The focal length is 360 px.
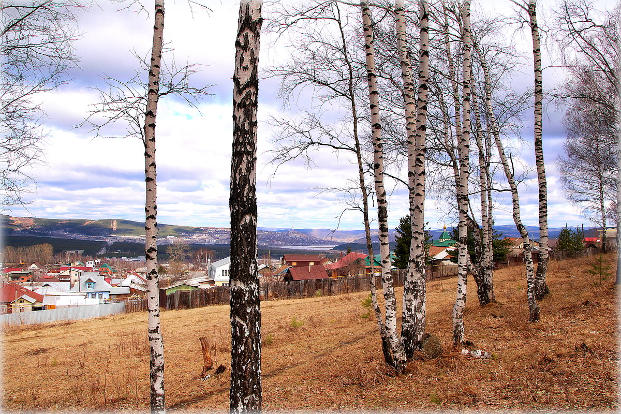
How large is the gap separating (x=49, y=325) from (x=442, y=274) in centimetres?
2870

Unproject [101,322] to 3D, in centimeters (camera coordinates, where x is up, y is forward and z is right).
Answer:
(-639, 1978, -1153)

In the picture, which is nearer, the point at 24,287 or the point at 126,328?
the point at 126,328

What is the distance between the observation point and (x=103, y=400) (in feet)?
19.7

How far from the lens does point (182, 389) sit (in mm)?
6500

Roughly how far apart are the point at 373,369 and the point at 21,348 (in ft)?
44.3

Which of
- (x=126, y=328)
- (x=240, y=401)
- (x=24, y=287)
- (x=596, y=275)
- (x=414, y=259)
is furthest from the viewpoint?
(x=24, y=287)

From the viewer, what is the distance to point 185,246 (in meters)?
66.7

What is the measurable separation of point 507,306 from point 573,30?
6.73 m

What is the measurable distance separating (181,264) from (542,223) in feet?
196

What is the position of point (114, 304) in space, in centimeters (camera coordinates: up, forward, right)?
(-770, 2827, -1549)

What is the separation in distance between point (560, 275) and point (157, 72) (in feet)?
51.6

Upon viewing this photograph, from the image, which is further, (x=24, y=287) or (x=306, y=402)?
(x=24, y=287)

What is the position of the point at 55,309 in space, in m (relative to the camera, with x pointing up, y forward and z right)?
(-7.21, 25.14, -17.88)

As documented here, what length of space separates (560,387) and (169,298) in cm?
2511

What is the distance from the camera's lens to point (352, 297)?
68.6 ft

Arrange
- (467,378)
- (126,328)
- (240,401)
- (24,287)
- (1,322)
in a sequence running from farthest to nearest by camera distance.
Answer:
(24,287) > (1,322) > (126,328) > (467,378) > (240,401)

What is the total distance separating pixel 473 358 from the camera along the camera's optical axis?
18.2 ft

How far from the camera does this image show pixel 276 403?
4926mm

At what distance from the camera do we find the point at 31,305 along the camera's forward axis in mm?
43062

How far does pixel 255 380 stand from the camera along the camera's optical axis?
3.44 metres

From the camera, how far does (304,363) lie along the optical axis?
23.1 ft

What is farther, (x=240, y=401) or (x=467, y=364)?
(x=467, y=364)
